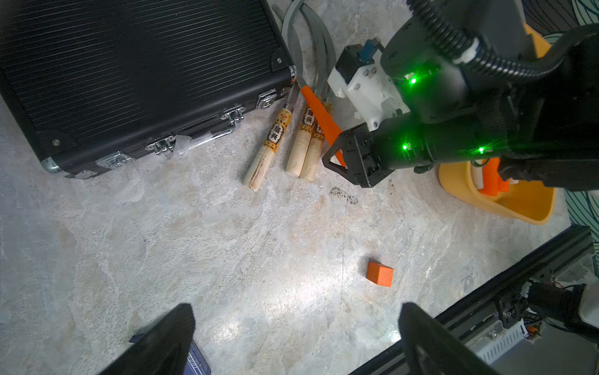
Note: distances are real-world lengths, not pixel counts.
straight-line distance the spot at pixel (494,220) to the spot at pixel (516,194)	7.2 cm.
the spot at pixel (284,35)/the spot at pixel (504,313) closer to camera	The spot at pixel (284,35).
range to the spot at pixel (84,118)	21.5 cm.
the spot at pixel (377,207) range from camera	38.7 cm.
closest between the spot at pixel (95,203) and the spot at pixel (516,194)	The spot at pixel (95,203).
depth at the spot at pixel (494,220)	47.5 cm.
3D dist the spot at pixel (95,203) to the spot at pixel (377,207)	42.3 cm.
